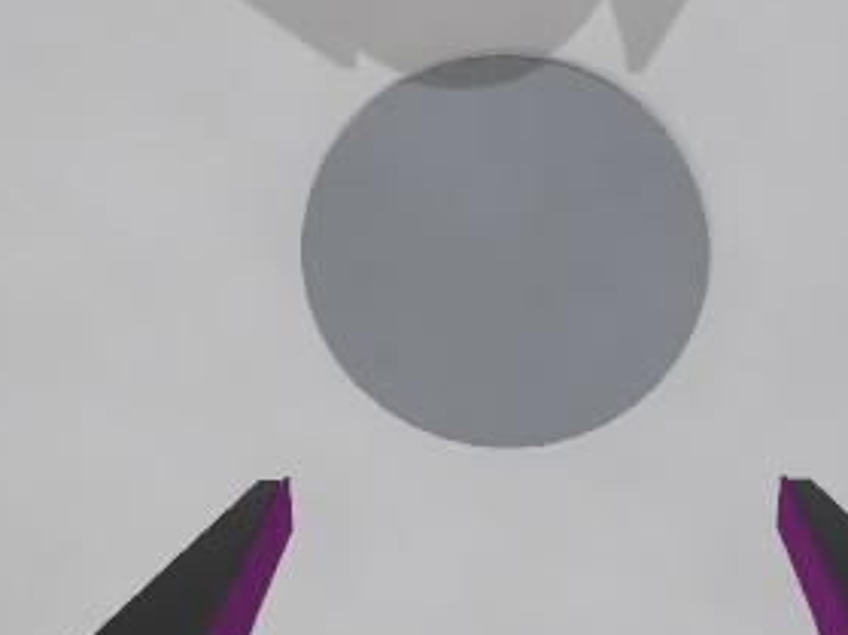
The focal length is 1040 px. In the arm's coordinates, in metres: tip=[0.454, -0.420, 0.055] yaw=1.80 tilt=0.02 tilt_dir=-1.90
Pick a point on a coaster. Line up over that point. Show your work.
Coaster: at (506, 253)
Going straight down, the gripper lands at: (544, 226)
Offset right in the picture ~ -0.010 m
Offset up in the picture ~ -0.007 m
Picture right, in the arm's axes = (cos(yaw), sin(yaw)) = (cos(1.80), sin(1.80)) = (-0.227, 0.974)
Picture up, in the arm's axes = (-sin(yaw), cos(yaw)) = (-0.974, -0.227)
Move = offset right * picture right + offset up * picture up = -0.010 * (-0.227, 0.974) + (-0.007) * (-0.974, -0.227) = (0.009, -0.008) m
New position = tip + move = (0.454, -0.420) + (0.009, -0.008) = (0.463, -0.428) m
Distance to move = sqrt(0.009**2 + (-0.008)**2) = 0.012 m
Already lined up (within 0.02 m)? 0.012 < 0.02, so yes
